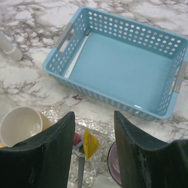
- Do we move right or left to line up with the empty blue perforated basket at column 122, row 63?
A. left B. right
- B. right
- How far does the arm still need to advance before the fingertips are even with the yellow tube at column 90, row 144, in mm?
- 13 mm
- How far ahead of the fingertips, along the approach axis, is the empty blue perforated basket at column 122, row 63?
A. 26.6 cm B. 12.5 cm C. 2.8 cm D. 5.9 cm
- A. 26.6 cm
